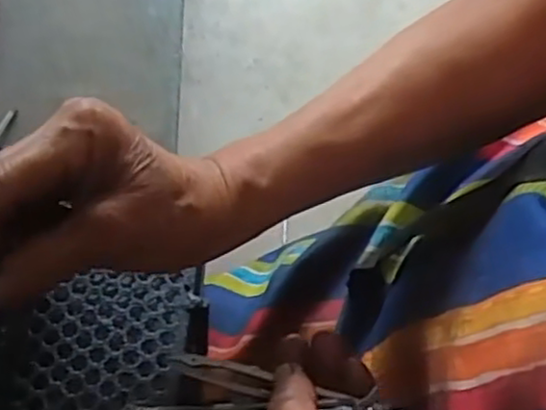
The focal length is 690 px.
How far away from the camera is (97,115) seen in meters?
0.273

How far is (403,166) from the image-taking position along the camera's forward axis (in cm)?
35.8

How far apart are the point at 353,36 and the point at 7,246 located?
3.579 ft

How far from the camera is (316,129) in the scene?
325mm

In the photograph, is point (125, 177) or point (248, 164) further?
point (248, 164)

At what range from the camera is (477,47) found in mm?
330

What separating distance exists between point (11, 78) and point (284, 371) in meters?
0.350

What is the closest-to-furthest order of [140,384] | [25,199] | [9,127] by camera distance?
[25,199], [140,384], [9,127]

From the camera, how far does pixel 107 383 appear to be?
1.173ft

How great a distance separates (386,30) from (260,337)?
97.0 centimetres

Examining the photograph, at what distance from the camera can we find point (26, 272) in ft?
0.904

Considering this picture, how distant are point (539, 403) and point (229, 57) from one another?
104.9 centimetres

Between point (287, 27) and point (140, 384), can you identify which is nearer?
point (140, 384)

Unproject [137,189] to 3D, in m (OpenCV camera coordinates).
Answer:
(-0.055, -0.006, 0.277)

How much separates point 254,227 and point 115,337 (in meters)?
0.110

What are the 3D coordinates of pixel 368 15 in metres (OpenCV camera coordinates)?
(0.179, -0.357, 1.303)

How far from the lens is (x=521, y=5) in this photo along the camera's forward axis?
1.079ft

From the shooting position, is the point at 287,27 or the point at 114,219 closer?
the point at 114,219

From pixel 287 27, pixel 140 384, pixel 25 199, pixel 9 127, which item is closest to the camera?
pixel 25 199

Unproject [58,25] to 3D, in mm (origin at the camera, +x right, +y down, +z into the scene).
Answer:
(-184, -154, 574)

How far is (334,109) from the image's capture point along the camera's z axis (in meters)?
0.330

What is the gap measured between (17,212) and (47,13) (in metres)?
0.367

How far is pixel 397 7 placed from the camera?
1.294 metres
